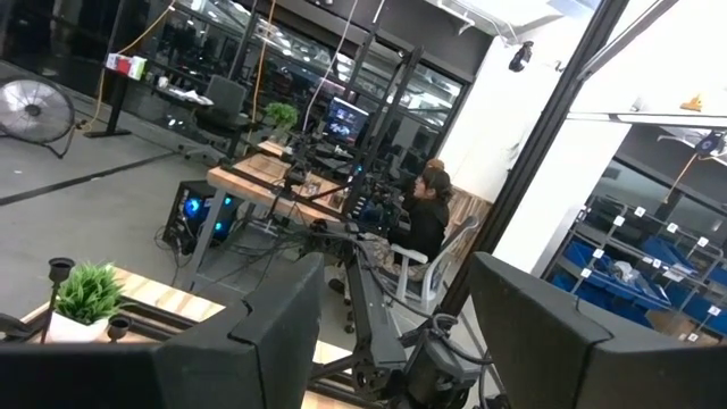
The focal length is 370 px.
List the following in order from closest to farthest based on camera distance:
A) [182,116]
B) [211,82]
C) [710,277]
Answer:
[710,277], [211,82], [182,116]

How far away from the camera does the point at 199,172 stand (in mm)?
4421

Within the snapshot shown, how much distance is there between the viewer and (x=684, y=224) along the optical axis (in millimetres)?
3120

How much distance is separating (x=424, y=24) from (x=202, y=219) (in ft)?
10.219

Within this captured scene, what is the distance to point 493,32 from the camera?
3862mm

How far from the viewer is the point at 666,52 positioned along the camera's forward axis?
7.727 ft

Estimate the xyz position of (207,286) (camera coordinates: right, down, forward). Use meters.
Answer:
(-0.997, 0.499, 2.306)

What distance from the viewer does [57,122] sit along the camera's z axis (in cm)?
304.0

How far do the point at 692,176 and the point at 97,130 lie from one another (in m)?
5.888

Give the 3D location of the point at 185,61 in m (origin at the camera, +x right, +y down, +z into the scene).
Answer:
(-2.013, -1.627, 4.083)

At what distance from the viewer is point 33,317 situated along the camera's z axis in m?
0.654

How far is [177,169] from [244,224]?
5.274 feet

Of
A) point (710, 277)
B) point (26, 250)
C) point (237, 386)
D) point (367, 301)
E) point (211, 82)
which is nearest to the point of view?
point (237, 386)

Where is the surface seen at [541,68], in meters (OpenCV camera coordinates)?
(1.798, -1.422, 3.744)

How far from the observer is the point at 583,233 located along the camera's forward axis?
130.49 inches

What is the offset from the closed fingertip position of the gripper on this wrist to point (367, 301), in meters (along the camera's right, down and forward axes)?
(-0.008, 0.118, 0.426)

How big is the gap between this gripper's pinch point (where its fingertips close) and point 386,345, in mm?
423

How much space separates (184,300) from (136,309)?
0.409 feet

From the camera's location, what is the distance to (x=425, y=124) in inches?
163.18

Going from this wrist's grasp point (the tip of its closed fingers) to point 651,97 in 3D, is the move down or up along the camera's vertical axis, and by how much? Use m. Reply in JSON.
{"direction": "up", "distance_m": 0.738}

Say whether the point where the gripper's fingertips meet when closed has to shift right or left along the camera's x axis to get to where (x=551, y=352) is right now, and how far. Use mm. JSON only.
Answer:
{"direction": "right", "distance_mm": 24}

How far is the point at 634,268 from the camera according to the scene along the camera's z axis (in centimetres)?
314.2

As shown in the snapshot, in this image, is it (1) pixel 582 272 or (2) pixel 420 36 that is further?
(2) pixel 420 36

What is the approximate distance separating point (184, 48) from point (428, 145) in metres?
2.930

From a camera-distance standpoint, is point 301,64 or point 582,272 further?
point 301,64

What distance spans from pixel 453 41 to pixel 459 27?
0.153 meters

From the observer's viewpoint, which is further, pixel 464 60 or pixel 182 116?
pixel 182 116
